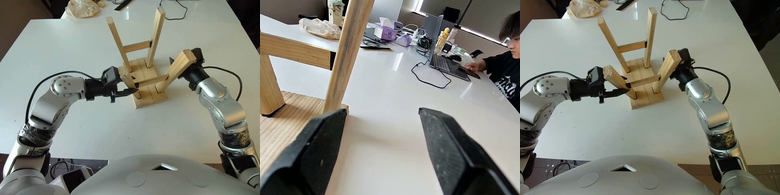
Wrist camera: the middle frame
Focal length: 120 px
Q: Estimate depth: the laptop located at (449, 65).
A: Roughly 0.722 metres
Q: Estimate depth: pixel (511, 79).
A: Roughly 0.692 metres
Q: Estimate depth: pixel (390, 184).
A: Roughly 0.167 metres
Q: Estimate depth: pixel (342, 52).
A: Roughly 0.130 metres
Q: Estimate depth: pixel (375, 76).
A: Roughly 0.378 metres
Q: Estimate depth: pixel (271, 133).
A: Roughly 0.159 metres
